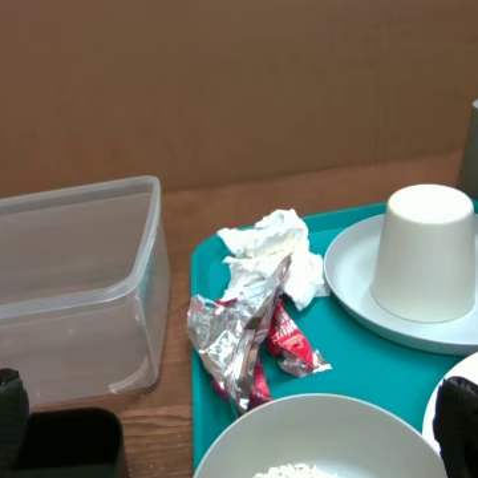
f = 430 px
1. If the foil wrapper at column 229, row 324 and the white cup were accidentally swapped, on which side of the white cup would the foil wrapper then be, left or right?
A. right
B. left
A. right
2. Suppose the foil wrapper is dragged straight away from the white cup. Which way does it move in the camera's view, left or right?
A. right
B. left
B. left
